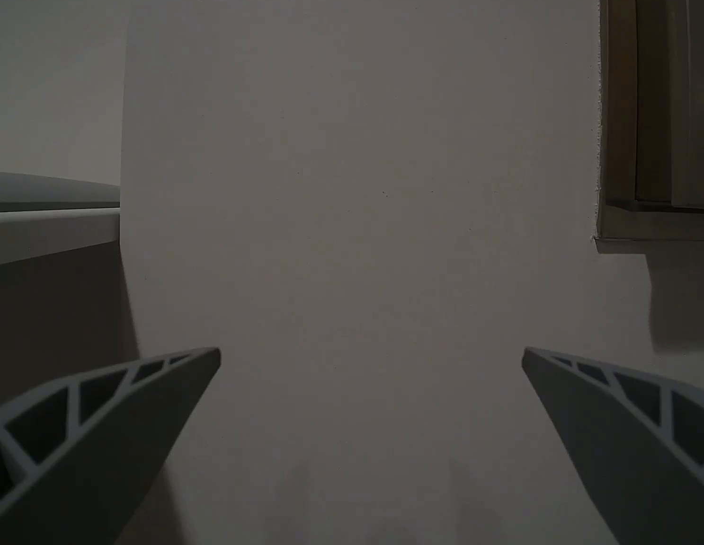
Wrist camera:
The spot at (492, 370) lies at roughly 0.28 metres from the camera.
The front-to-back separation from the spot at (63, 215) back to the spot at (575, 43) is 0.06 metres.
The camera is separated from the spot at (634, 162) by 0.27 metres.
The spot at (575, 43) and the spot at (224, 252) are 0.25 metres apart.
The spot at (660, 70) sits 0.23 metres from the camera.
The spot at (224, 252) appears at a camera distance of 0.26 metres.
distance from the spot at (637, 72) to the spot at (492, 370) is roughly 0.21 metres
